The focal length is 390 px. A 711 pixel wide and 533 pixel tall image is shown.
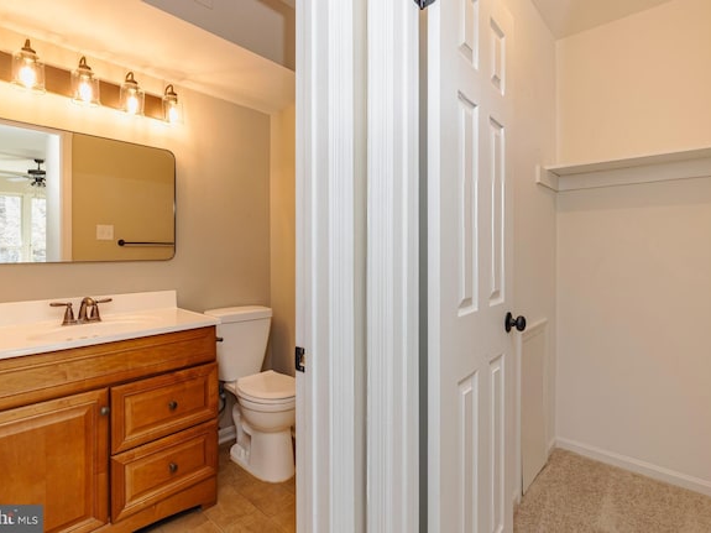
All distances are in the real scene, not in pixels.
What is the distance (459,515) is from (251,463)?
144 centimetres

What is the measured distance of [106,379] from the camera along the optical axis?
150 centimetres

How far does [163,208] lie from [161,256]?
28cm

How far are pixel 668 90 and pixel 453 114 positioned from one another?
1.65 metres

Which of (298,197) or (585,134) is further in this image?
(585,134)

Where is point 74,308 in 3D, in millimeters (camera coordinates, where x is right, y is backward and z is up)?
(-1362, -1861, -203)

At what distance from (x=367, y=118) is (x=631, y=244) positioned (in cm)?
179

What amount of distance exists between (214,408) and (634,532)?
6.23ft

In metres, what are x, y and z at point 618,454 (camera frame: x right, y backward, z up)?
(1.40, -2.07, -1.00)

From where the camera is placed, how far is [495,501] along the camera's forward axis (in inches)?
51.2

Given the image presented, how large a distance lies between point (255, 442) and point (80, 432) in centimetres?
89

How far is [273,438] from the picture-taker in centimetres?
207

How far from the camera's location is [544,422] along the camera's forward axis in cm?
210

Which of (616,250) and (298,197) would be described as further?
(616,250)

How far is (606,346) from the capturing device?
6.91ft

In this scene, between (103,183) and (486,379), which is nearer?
(486,379)

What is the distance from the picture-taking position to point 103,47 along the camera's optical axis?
73.0 inches

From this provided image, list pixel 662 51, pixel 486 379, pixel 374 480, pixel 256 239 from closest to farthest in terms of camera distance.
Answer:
pixel 374 480 → pixel 486 379 → pixel 662 51 → pixel 256 239

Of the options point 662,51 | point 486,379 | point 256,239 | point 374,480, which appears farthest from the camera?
point 256,239

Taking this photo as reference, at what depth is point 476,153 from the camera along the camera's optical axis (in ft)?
3.70

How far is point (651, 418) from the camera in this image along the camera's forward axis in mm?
1984

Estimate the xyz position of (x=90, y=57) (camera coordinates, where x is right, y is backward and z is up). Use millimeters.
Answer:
(-1319, -1912, 1042)

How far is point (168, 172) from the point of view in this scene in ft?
7.23
